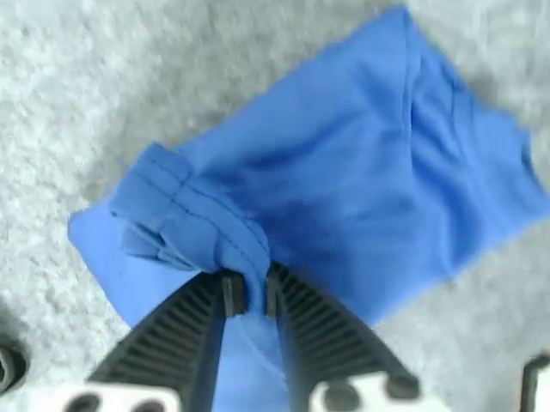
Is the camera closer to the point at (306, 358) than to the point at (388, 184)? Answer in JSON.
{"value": true}
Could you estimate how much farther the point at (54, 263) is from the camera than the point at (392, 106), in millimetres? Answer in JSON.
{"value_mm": 55}
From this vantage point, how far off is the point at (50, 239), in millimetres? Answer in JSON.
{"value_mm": 213}
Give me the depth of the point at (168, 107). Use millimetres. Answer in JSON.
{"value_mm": 185}
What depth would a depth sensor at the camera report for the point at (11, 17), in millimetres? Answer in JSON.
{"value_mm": 174}
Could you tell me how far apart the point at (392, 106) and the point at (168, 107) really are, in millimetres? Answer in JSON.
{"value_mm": 102}
